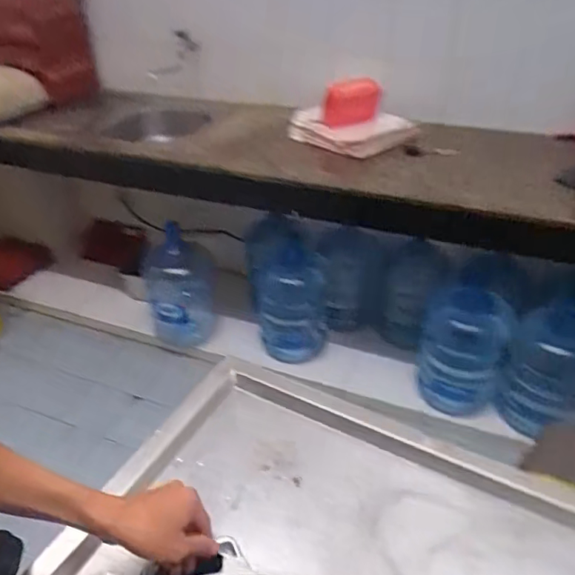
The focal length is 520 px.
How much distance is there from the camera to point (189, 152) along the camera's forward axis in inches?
61.87

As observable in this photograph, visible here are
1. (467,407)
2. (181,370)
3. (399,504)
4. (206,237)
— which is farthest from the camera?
(206,237)

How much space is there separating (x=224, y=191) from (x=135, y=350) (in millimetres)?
893

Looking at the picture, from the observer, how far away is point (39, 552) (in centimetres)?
56.8

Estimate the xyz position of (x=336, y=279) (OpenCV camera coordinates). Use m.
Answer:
(0.183, -0.029, 1.913)

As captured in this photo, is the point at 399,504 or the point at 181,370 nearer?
the point at 399,504

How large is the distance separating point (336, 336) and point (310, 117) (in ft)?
2.833

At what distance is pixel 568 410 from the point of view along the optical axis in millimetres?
1618

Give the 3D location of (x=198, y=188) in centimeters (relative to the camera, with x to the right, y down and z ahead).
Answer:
(-25.3, -28.0, 145.9)

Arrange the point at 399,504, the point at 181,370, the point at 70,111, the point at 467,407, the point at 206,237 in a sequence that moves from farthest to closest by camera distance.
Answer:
the point at 206,237 > the point at 181,370 > the point at 467,407 > the point at 70,111 > the point at 399,504

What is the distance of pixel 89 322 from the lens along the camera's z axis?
2.145 metres

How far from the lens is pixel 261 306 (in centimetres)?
195.7

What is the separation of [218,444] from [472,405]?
1.279 meters

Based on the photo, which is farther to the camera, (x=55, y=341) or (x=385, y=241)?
(x=55, y=341)

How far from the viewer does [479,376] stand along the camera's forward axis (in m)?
1.681

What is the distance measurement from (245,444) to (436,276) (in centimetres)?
113.8

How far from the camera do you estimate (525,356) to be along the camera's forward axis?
157.6 centimetres

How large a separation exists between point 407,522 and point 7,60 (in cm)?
171.8

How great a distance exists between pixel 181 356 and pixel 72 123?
2.988 ft

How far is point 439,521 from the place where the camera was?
625 mm

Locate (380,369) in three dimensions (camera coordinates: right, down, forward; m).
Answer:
(0.369, 0.325, 2.044)

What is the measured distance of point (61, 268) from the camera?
8.194 ft

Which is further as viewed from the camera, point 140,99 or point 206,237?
point 206,237
